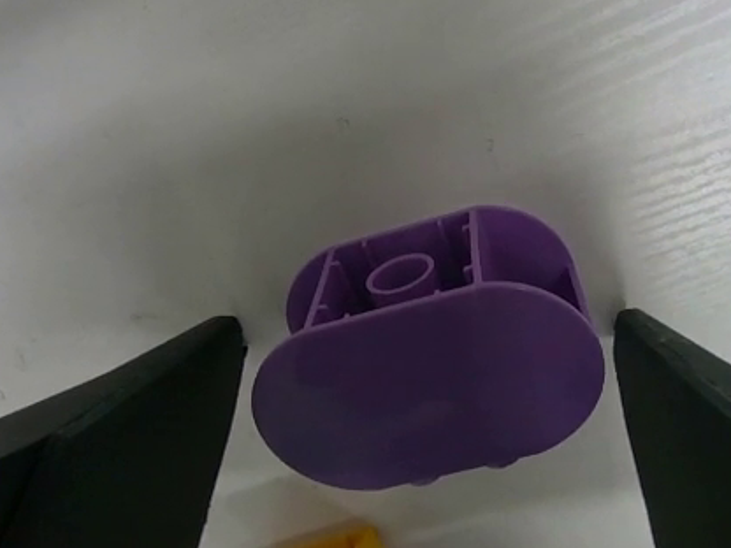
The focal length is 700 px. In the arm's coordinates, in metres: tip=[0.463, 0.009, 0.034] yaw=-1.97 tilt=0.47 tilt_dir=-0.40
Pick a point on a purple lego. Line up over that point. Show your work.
Purple lego: at (441, 353)
Where the gripper would land: (427, 326)
Error right in the image ~ 0.004 m
Error up in the image ~ 0.014 m (measured parallel to the ground, though from here the point appears below the landing spot)
Image right, in the arm's axes = (cos(yaw), sin(yaw)) = (cos(-1.97), sin(-1.97)) = (-0.389, -0.921)
Image up, in the arm's axes = (-sin(yaw), cos(yaw)) = (0.921, -0.389)
Move = error right * image right + error up * image up = 0.004 * (-0.389, -0.921) + 0.014 * (0.921, -0.389) = (0.011, -0.009) m
Goal = tip + move = (0.463, 0.009) + (0.011, -0.009) = (0.474, 0.000) m
Length of the move = sqrt(0.011**2 + (-0.009)**2) = 0.014 m
Lined up to begin with (within 0.02 m)? 0.014 < 0.02, so yes
